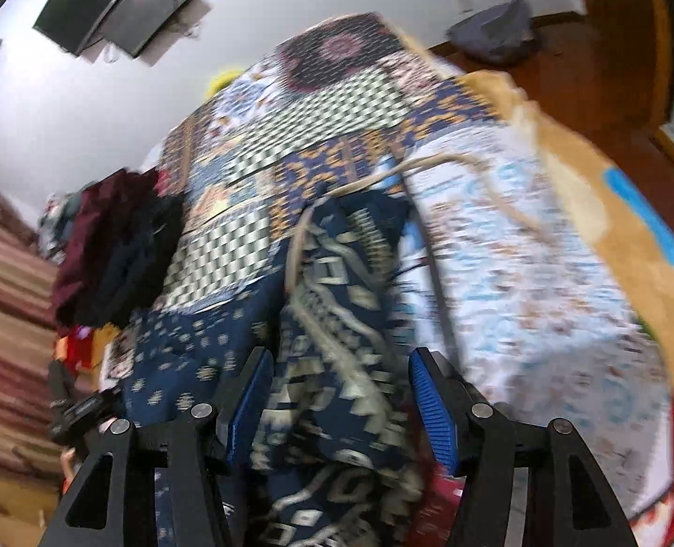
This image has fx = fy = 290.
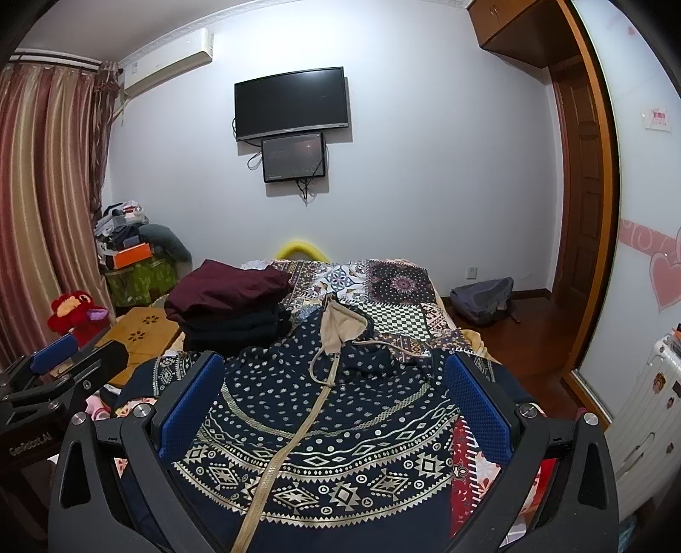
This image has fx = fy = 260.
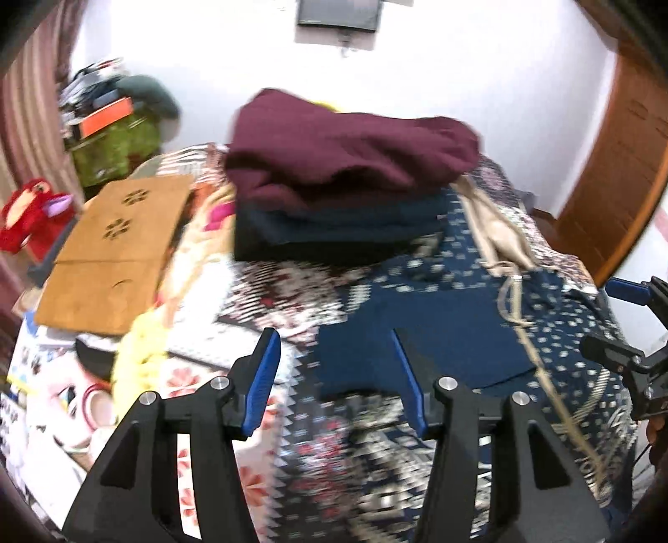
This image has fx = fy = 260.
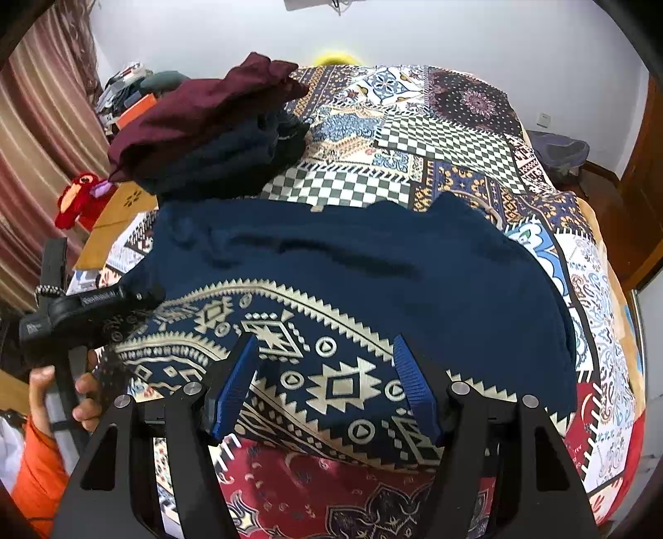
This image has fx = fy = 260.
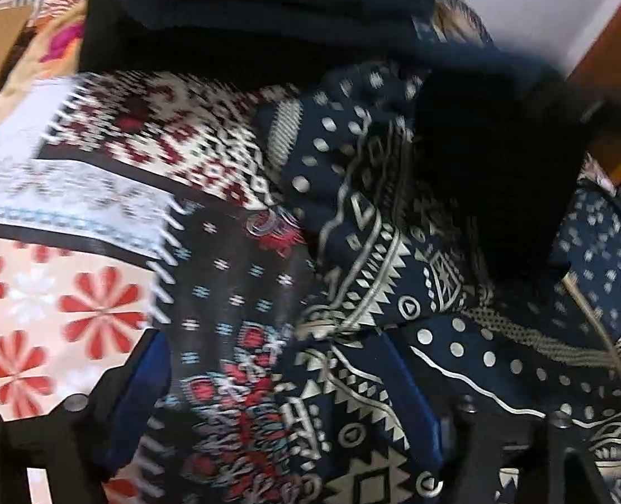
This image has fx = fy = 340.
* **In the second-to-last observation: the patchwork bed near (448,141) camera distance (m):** 0.372
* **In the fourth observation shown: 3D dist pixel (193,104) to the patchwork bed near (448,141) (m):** 0.402
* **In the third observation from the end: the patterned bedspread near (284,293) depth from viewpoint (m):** 0.276
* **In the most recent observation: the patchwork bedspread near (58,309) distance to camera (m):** 0.117
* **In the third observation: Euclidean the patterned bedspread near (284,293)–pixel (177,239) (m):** 0.366
